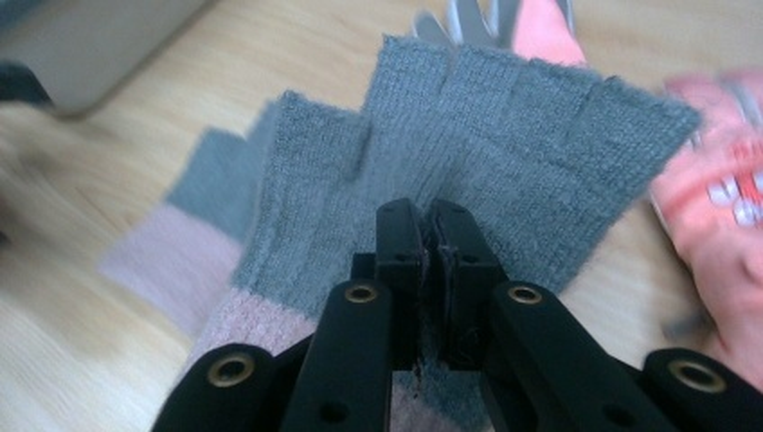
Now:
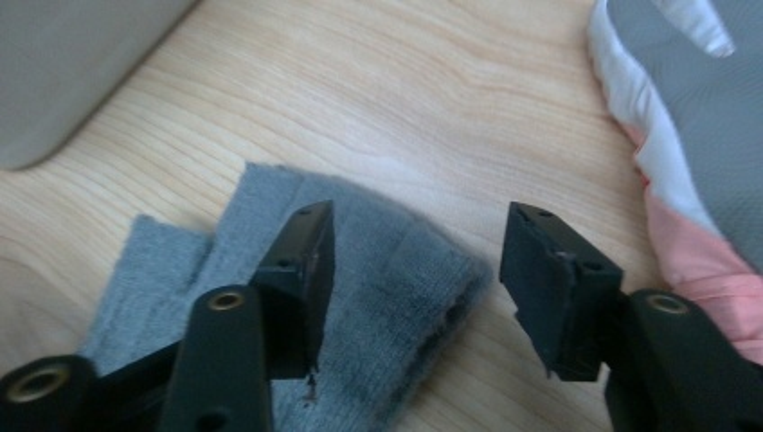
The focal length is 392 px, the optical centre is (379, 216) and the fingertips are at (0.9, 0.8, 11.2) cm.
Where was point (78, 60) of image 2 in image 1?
[118, 50]
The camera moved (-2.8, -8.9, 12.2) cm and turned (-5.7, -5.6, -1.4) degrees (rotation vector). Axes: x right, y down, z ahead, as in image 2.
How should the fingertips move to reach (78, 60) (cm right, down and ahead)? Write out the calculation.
Match in image 1: (118, 50)
Lens distortion: small
Corrected for the turn = (118, 50) rotated by (5.7, 5.6, 1.4) degrees = (164, 7)
Disparity in x = 164 - 78 = 86 px
Pixels from centre = 164 - 379 = -215 px
Depth = (focal length * move right - pixels from centre * move ahead) / disparity = (392 * (-2.8) - (-215) * 12.2) / 86 = (-1097.6 - (-2623)) / 86 = 1525.4 / 86 = 17.7 cm
Right of the camera: about -13.8 cm
Down from the camera: about -7.2 cm
From the fingertips = (right, down, depth) - fingertips = (-13.8, -7.2, 17.7) - (0.9, 0.8, 11.2) = (-14.7, -8.0, 6.5) cm
Between the fingers? no
